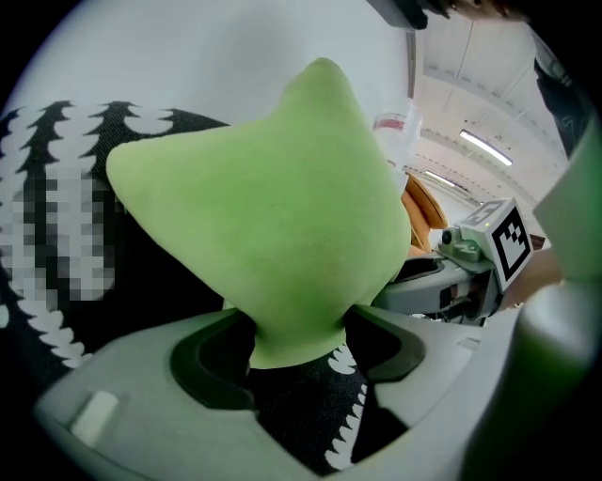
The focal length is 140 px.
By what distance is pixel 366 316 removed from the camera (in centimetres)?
6.3
